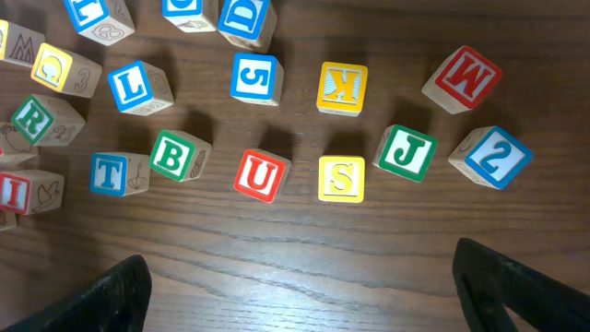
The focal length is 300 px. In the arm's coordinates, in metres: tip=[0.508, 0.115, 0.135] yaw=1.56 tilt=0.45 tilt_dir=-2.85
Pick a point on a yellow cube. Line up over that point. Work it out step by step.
Yellow cube: pixel (341, 184)
Where the gripper would land: (318, 210)
Error right in the picture ≈ 0.017 m
Error up in the picture ≈ 0.021 m
Picture right, in the arm's axes = (cos(yaw), sin(yaw)) = (cos(1.56), sin(1.56)) = (0.011, 1.000)
Picture up, in the arm's axes = (-sin(yaw), cos(yaw)) = (-1.000, 0.011)
Move = error right × picture right + error up × picture up = 0.017 × (0.011, 1.000) + 0.021 × (-1.000, 0.011) = (-0.021, 0.017) m
Target = tip + move = (0.508, 0.115) + (-0.021, 0.017) = (0.487, 0.132) m
Distance to move = √((-0.021)² + 0.017²) = 0.027 m
Lined up already (within 0.02 m)? 0.027 ≥ 0.02, so no
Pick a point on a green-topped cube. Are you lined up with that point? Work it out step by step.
Green-topped cube: pixel (404, 155)
Where the gripper would land: (318, 210)
Error right in the picture ≈ 0.057 m
Error up in the picture ≈ 0.041 m
Picture right, in the arm's axes = (cos(yaw), sin(yaw)) = (cos(1.56), sin(1.56)) = (0.011, 1.000)
Picture up, in the arm's axes = (-sin(yaw), cos(yaw)) = (-1.000, 0.011)
Move = error right × picture right + error up × picture up = 0.057 × (0.011, 1.000) + 0.041 × (-1.000, 0.011) = (-0.040, 0.057) m
Target = tip + move = (0.508, 0.115) + (-0.040, 0.057) = (0.468, 0.172) m
Distance to move = √((-0.040)² + 0.057²) = 0.070 m
Lined up (within 0.02 m)? 0.070 ≥ 0.02, so no
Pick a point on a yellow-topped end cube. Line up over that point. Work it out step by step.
Yellow-topped end cube: pixel (52, 65)
Where the gripper would land: (318, 210)
Error right in the picture ≈ -0.202 m
Error up in the picture ≈ 0.110 m
Picture right, in the arm's axes = (cos(yaw), sin(yaw)) = (cos(1.56), sin(1.56)) = (0.011, 1.000)
Picture up, in the arm's axes = (-sin(yaw), cos(yaw)) = (-1.000, 0.011)
Move = error right × picture right + error up × picture up = -0.202 × (0.011, 1.000) + 0.110 × (-1.000, 0.011) = (-0.112, -0.201) m
Target = tip + move = (0.508, 0.115) + (-0.112, -0.201) = (0.396, -0.086) m
Distance to move = √((-0.112)² + (-0.201)²) = 0.230 m
Lined up already (within 0.02 m)? 0.230 ≥ 0.02, so no
